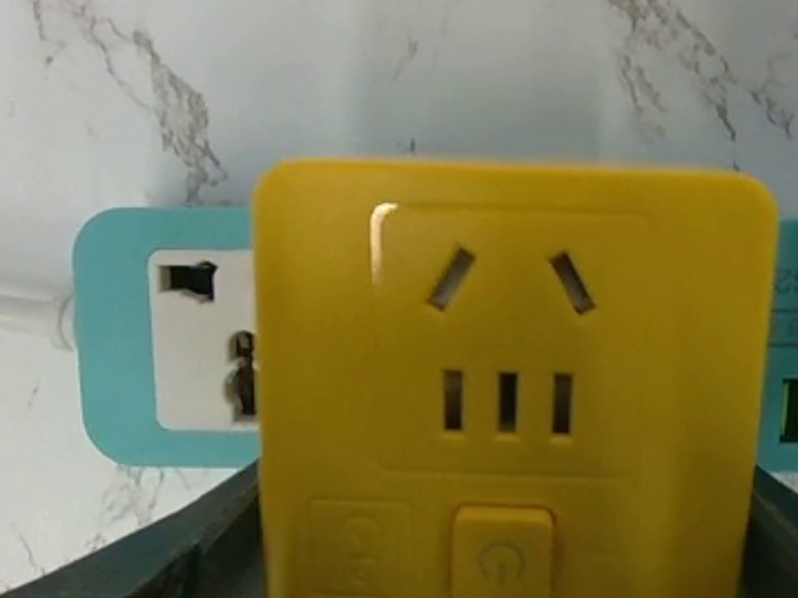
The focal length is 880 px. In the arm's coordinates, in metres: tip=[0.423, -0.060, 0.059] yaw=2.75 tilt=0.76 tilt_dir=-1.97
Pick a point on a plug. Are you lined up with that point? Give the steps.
Plug: pixel (511, 360)
Where the gripper would land if it went straight down: (497, 461)
Offset right in the image ≈ 0.001 m
Offset up in the image ≈ 0.023 m
Image right, in the arm's axes = (cos(yaw), sin(yaw)) = (cos(2.75), sin(2.75)) = (-0.924, 0.382)
Image up, in the arm's axes = (-sin(yaw), cos(yaw)) = (-0.382, -0.924)
Move = offset right × image right + offset up × image up = 0.001 × (-0.924, 0.382) + 0.023 × (-0.382, -0.924) = (-0.010, -0.021) m
Target = tip + move = (0.423, -0.060) + (-0.010, -0.021) = (0.413, -0.081) m
Length of the move = √((-0.010)² + (-0.021)²) = 0.023 m
Lined up (within 0.02 m)? 0.023 ≥ 0.02, so no
